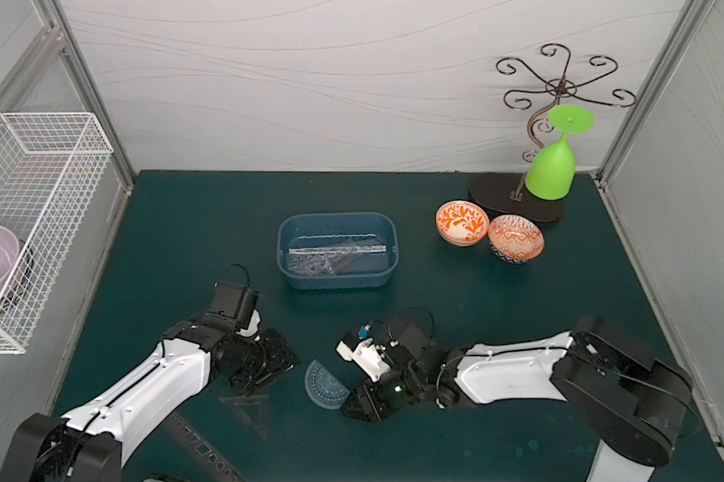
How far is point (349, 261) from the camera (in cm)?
107.1
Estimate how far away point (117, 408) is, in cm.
48.5
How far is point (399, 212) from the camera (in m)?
1.089
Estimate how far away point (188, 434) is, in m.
0.848
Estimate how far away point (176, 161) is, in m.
1.225
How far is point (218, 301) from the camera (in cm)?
70.9
